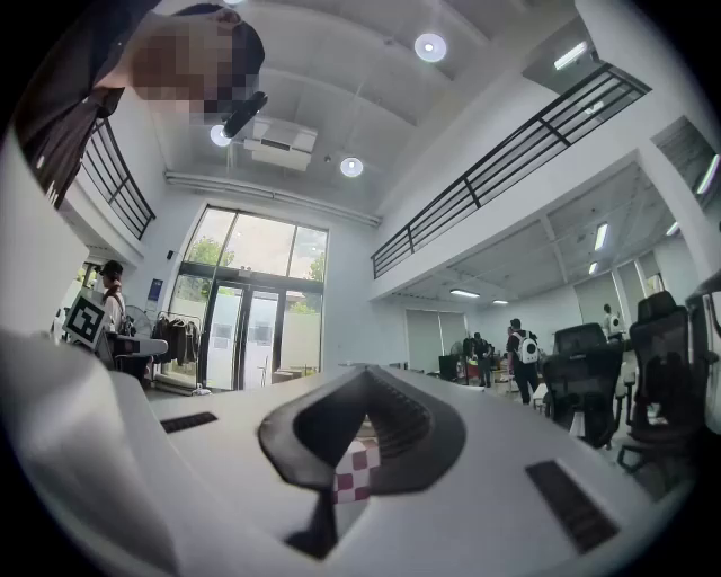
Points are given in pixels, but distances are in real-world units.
Input: What's the distance between the spot at 376,246 and the spot at 483,264? Use a full sentence.
Output: Measured in 3D, the distance from the spot at 376,246 to the spot at 483,264 is 2.90 m.
Input: What's the distance between the spot at 451,376 and the spot at 368,360? Use a full sentence.
Output: Measured in 3D, the distance from the spot at 451,376 to the spot at 368,360 is 2.61 m.
Input: What's the distance between the spot at 414,271 and the spot at 278,161? Use a full sentence.
Output: Measured in 3D, the distance from the spot at 414,271 to the spot at 278,161 is 3.98 m.
Input: How far from the camera would you say the spot at 414,271 is? Use a full sentence.
Output: From the lens, the spot at 414,271 is about 3.04 m away.
Input: Does the spot at 451,376 or the spot at 278,161 sit farther from the camera? Use a full sentence.
Output: Between the spot at 451,376 and the spot at 278,161, the object deeper in the scene is the spot at 451,376.
Input: Looking at this photo, what's the depth of the spot at 368,360? Use a full sentence.
Output: The spot at 368,360 is at a depth of 3.90 m.
Input: What is the depth value of the spot at 483,264? Use a full sentence.
Output: The depth at the spot at 483,264 is 3.06 m.
Input: how much further is the spot at 376,246 than the spot at 448,188 from the cam
Use a full sentence.
Output: The spot at 376,246 is more remote from the camera than the spot at 448,188 by 2.38 m.
